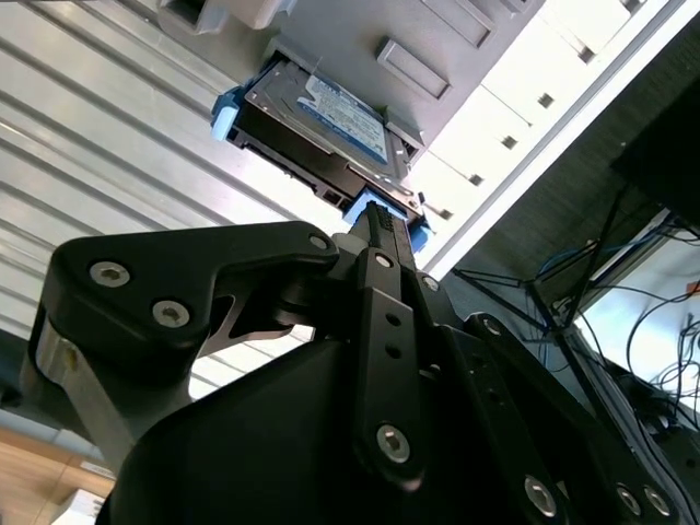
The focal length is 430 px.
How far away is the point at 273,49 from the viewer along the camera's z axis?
10.87 inches

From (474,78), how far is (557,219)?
1.131m

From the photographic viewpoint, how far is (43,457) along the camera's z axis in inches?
31.05

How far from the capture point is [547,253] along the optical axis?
1.375 meters

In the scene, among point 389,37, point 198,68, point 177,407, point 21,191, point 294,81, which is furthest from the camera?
point 21,191

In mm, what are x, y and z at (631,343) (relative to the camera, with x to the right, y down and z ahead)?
(902, 267, 1367)

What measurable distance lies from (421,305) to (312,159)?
0.113 metres

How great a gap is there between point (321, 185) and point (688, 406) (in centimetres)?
186.1

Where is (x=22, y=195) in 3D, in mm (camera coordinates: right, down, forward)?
(-290, -58, 380)

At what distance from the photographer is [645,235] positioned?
104.7cm

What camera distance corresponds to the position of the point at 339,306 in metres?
0.113

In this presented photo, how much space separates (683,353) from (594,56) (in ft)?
4.850

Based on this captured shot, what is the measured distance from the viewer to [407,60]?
30.5 centimetres

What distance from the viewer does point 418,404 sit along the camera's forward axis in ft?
0.245

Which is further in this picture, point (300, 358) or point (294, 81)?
point (294, 81)

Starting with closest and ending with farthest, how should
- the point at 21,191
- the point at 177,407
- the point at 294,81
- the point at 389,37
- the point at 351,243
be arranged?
the point at 177,407
the point at 351,243
the point at 294,81
the point at 389,37
the point at 21,191

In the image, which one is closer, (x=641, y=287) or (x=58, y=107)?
(x=58, y=107)

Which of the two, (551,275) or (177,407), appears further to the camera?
(551,275)

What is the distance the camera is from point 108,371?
7.1 cm

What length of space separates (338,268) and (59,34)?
33.1 centimetres

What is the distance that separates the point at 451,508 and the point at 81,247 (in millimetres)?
75

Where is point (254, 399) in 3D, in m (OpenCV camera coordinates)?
(-0.015, 0.022, 0.068)

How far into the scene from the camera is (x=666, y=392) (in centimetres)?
147.6
